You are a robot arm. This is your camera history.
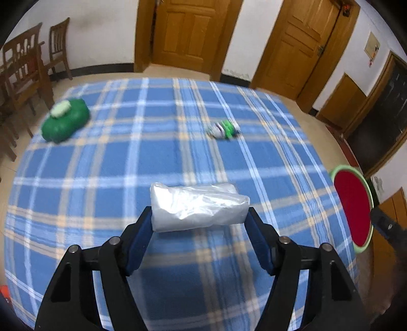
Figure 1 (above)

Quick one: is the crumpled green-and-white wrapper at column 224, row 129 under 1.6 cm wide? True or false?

False

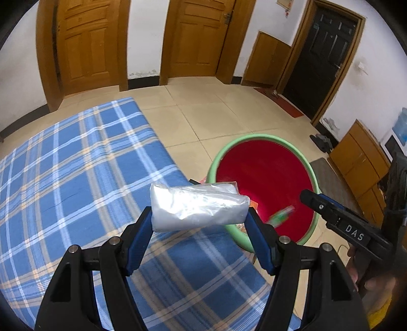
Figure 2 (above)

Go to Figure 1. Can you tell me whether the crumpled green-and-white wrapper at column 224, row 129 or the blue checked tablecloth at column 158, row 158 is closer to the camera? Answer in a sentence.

Between the crumpled green-and-white wrapper at column 224, row 129 and the blue checked tablecloth at column 158, row 158, the one more in the foreground is the blue checked tablecloth.

